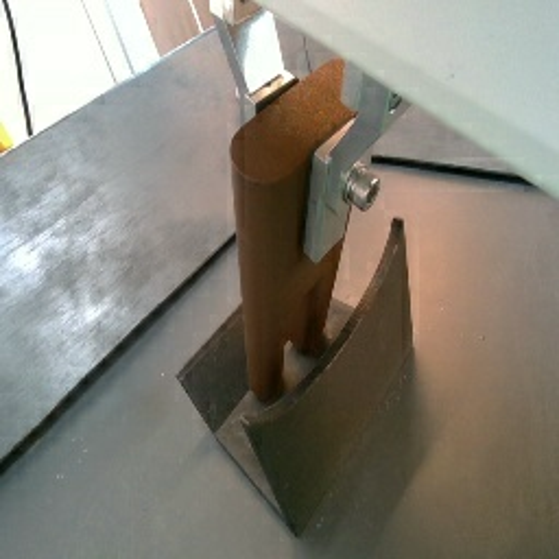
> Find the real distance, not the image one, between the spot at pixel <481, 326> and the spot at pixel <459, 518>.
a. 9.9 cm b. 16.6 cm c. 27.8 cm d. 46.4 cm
a. 9.9 cm
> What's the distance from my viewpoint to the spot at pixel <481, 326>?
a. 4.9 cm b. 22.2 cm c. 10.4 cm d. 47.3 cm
b. 22.2 cm
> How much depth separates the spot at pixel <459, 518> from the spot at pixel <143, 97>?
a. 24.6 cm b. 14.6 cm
a. 24.6 cm
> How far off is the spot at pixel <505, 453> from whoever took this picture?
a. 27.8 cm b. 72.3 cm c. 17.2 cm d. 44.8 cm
c. 17.2 cm
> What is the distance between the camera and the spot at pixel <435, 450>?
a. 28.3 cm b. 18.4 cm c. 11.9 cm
b. 18.4 cm
